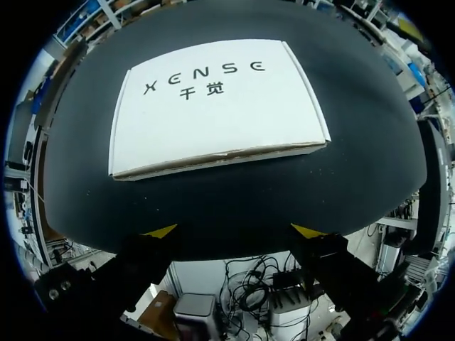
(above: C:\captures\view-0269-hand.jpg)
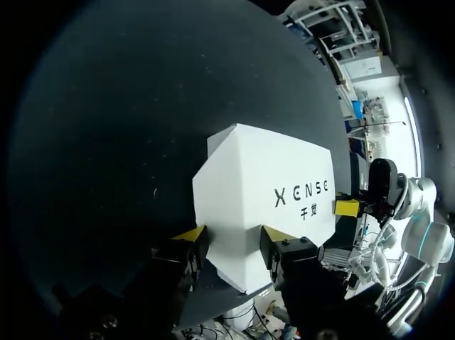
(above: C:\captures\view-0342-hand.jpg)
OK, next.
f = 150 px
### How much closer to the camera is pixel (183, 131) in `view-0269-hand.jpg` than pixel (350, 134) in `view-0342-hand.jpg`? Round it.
287 cm

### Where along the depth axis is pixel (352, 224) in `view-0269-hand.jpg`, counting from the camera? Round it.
~14 cm

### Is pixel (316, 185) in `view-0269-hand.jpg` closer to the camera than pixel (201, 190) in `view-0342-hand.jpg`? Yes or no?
no

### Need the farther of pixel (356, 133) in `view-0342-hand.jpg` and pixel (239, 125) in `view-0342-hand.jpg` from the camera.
pixel (356, 133) in `view-0342-hand.jpg`

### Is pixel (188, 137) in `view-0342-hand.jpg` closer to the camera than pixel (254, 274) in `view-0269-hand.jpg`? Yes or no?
yes

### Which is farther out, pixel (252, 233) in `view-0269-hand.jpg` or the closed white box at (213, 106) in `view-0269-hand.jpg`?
pixel (252, 233) in `view-0269-hand.jpg`

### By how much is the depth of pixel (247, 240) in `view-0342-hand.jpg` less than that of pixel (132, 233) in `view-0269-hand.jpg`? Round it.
3 cm

